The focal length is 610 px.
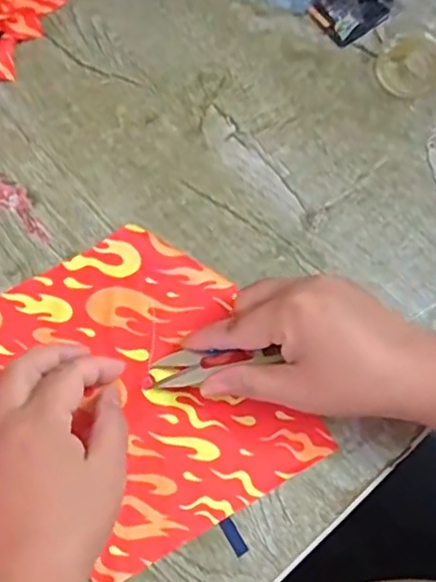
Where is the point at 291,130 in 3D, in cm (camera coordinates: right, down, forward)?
(4.9, -10.6, 41.5)

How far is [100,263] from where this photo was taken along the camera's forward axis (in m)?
0.37

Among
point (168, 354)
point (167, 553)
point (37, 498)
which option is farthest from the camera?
point (168, 354)

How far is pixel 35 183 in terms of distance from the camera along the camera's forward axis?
1.284 feet

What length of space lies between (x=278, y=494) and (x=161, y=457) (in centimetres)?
6.9

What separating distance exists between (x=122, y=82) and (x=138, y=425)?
0.23 m

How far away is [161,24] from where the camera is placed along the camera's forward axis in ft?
1.45

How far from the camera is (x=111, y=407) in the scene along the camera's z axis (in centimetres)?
32.6

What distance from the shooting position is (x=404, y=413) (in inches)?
11.87

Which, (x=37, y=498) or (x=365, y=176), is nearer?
(x=37, y=498)

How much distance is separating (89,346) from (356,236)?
0.18 meters

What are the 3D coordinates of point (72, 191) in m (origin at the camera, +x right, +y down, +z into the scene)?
(-0.093, -0.064, 0.392)

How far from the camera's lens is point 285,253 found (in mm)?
386

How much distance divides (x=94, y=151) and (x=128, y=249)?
0.08m

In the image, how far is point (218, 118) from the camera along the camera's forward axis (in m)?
0.41

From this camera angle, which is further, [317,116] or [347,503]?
[317,116]

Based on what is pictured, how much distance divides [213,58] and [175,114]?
5.1 cm

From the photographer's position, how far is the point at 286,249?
0.39m

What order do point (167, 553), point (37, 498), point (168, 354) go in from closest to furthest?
point (37, 498) → point (167, 553) → point (168, 354)

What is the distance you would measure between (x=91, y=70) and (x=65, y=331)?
185 mm

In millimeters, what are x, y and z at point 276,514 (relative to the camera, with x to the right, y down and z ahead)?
(33, 125, 333)

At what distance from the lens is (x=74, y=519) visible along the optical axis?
282 mm

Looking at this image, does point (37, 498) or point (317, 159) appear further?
point (317, 159)
